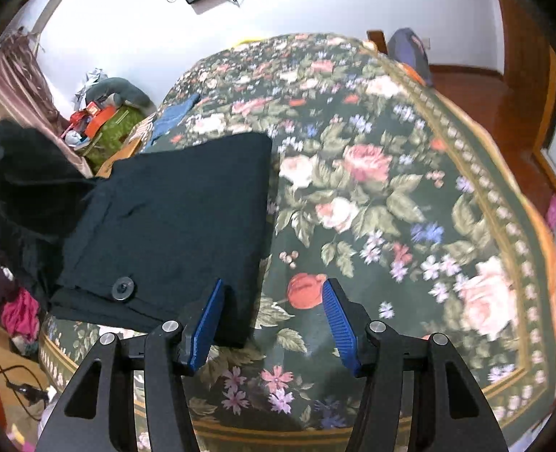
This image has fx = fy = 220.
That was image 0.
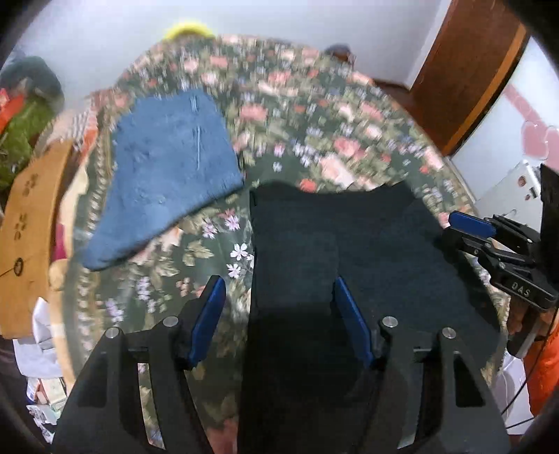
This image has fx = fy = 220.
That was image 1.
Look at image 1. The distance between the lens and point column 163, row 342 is six centimetres.
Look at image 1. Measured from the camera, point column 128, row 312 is seventeen centimetres away.
